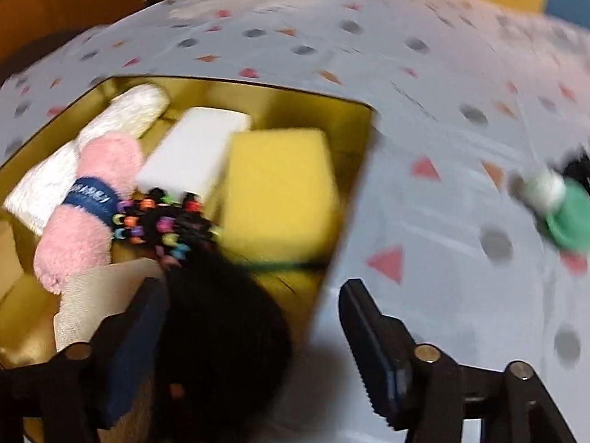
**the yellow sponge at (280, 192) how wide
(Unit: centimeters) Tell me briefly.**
Approximately 7.1 cm.

